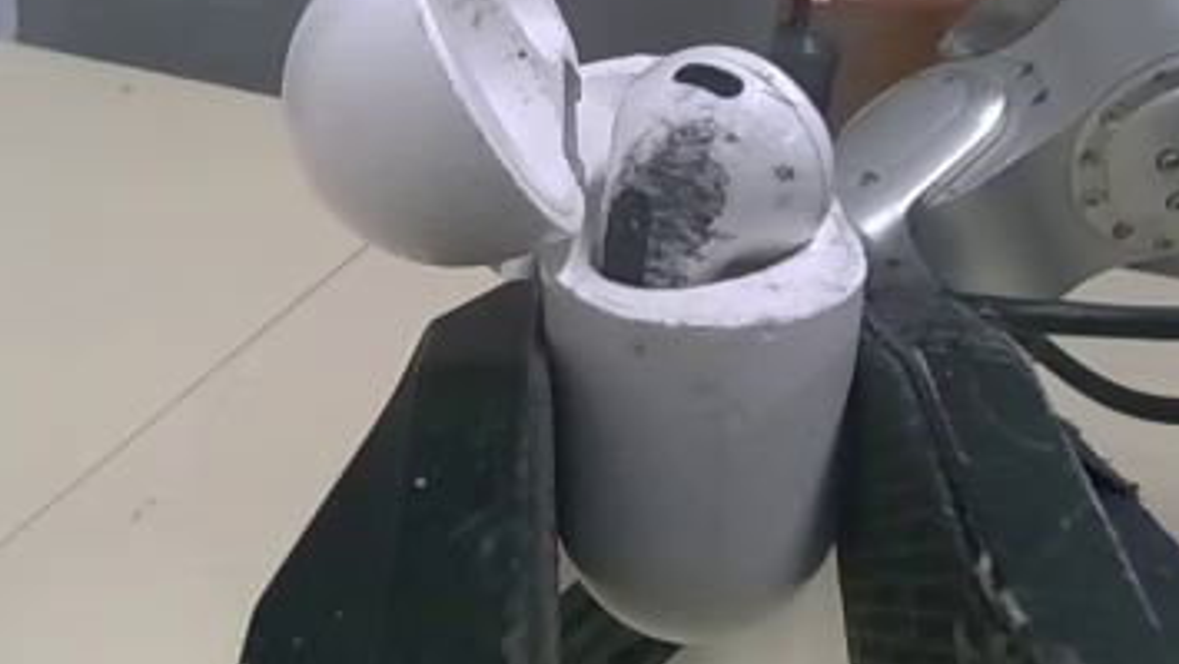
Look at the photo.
Give me the depth of the small white earbud @ 719,177.
[a] 3 inches
[b] 5 inches
Answer: a
